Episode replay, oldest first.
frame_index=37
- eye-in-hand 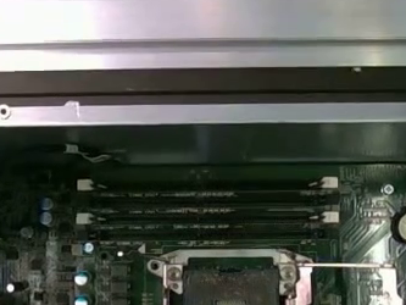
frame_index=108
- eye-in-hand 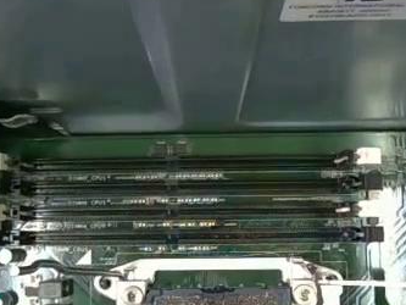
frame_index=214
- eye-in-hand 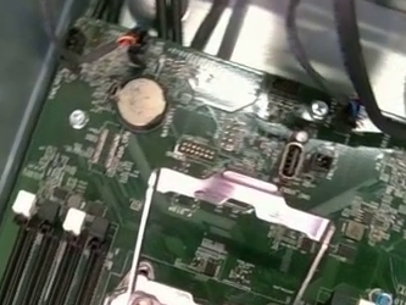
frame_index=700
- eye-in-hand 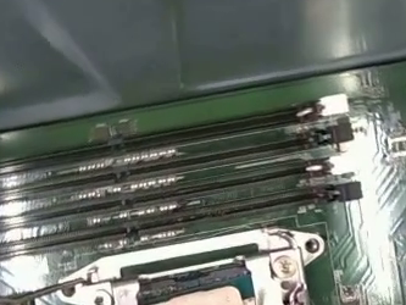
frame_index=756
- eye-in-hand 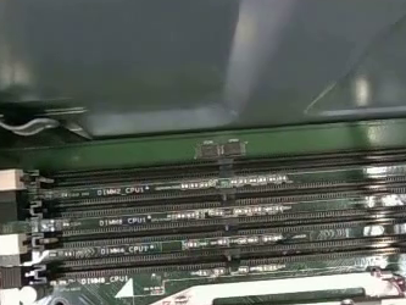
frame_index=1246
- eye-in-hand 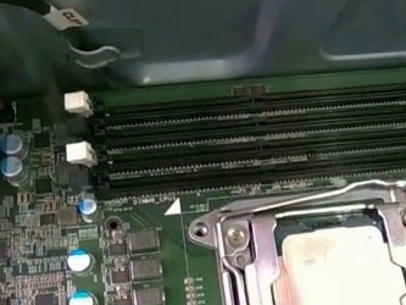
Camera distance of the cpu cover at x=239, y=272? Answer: 0.172 metres.
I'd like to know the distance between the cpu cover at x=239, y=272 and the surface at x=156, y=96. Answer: 0.079 metres.
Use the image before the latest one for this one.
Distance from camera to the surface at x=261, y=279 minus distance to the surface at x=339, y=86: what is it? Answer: 0.029 metres.
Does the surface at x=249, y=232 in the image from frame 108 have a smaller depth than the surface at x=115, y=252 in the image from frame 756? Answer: No.
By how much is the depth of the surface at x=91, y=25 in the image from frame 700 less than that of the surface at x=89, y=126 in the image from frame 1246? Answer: 0.080 metres.
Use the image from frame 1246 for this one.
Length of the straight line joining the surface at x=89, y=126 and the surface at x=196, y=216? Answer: 0.052 metres.
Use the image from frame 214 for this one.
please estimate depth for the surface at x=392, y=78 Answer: 0.223 metres.
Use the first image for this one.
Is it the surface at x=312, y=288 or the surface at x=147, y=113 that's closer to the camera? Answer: The surface at x=147, y=113.
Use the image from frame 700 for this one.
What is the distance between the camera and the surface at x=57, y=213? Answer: 0.180 metres.
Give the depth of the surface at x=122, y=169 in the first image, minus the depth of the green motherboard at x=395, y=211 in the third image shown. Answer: 0.108 metres.
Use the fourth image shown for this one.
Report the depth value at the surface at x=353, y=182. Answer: 0.172 metres.
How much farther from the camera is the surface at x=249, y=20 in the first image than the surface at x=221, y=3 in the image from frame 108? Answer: 0.241 metres.
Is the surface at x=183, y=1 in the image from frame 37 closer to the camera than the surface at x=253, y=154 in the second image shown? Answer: No.
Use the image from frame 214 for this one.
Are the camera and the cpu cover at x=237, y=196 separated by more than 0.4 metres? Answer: No.
